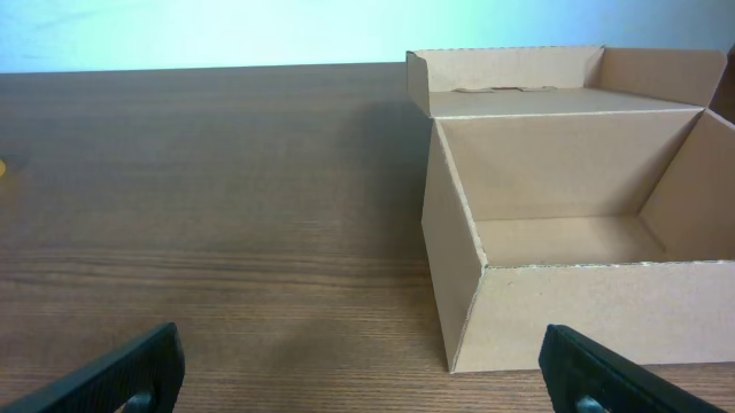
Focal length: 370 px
How far is the fingertip position from the box at [578, 221] (centimetres)?
That's about 29.3 cm.
